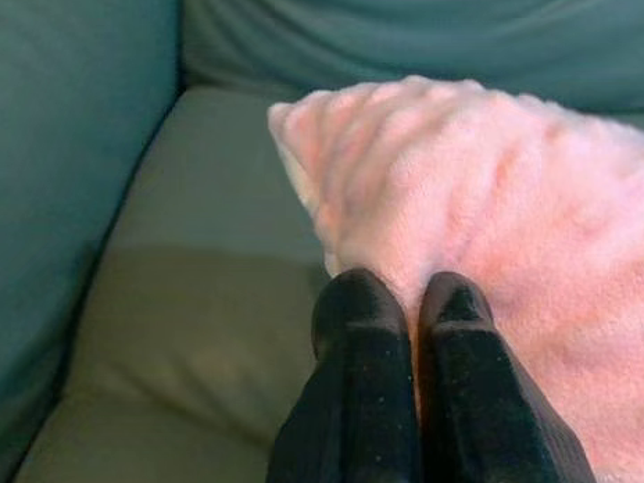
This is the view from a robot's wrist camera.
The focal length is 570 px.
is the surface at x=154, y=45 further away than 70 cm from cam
nope
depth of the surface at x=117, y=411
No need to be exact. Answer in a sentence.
It's 31 cm away.
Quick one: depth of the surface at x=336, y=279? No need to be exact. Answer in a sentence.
That's 10 cm.
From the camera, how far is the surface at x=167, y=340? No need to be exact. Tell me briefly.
Somewhere near 34 cm.
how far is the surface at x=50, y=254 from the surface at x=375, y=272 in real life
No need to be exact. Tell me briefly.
~27 cm
